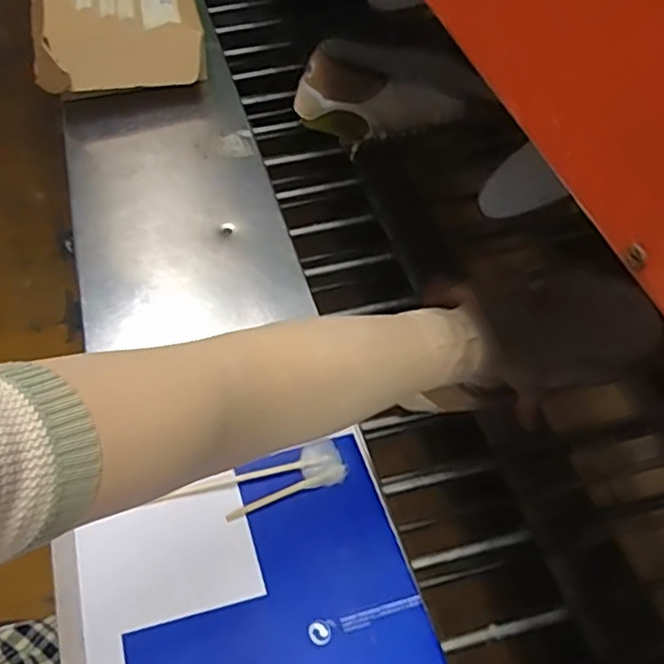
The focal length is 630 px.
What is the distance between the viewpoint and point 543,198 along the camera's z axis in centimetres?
77.8

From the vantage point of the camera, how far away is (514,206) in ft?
2.587

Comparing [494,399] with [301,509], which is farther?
[494,399]

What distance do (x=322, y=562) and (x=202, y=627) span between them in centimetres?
10.3

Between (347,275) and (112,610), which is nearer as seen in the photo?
(112,610)

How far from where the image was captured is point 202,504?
0.521 meters

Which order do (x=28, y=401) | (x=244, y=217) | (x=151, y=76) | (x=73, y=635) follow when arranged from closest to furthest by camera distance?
(x=28, y=401), (x=73, y=635), (x=244, y=217), (x=151, y=76)

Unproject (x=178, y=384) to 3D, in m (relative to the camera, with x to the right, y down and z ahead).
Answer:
(-0.080, 0.027, 0.321)

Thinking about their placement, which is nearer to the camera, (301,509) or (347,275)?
(301,509)

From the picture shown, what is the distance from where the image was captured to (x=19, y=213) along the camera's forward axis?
1769 millimetres

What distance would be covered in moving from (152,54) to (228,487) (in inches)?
22.80

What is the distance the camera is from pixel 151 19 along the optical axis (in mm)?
834

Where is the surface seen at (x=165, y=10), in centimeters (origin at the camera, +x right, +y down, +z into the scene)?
(-23.3, -45.6, 83.5)

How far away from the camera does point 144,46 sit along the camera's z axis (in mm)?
782

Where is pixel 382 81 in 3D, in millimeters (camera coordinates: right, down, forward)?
(63, -320, 797)

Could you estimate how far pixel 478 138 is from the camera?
923mm

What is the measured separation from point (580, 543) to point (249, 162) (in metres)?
0.602

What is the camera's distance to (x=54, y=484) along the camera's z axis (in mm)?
233

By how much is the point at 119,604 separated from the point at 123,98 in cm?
62.7

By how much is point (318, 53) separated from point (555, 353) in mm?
455

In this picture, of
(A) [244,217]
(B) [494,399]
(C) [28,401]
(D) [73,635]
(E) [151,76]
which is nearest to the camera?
(C) [28,401]

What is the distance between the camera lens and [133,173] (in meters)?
0.755

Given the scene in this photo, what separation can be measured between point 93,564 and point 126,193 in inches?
17.25
